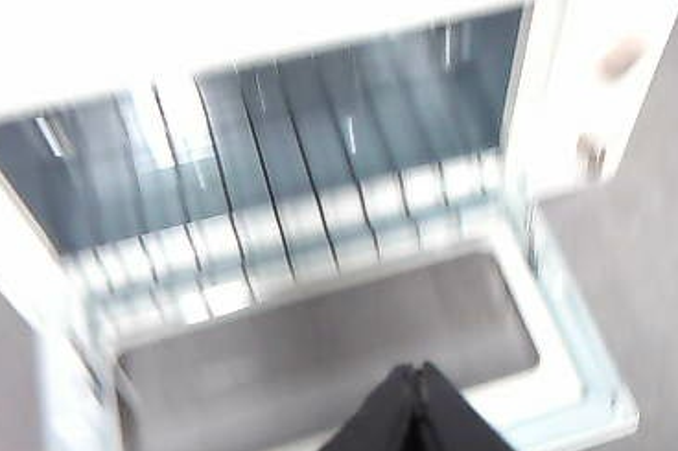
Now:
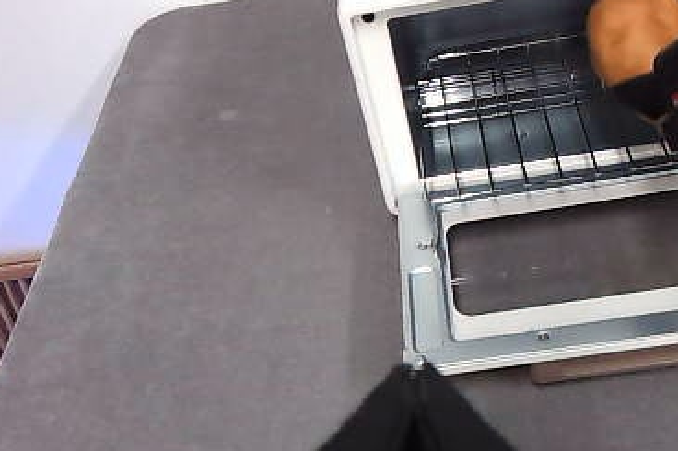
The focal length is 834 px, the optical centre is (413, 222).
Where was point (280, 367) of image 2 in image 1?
out of view
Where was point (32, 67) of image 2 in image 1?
out of view
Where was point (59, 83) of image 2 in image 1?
out of view
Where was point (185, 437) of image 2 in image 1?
out of view
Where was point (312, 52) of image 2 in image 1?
out of view
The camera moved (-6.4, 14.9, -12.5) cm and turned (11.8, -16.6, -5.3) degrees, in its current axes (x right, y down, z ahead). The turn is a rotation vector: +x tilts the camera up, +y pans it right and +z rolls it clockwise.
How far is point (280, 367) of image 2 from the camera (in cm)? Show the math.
In image 1: out of view, so can't triangulate
Estimated depth ≈ 57.1 cm
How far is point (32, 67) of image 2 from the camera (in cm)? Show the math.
In image 1: out of view, so can't triangulate
Estimated depth ≈ 100.7 cm
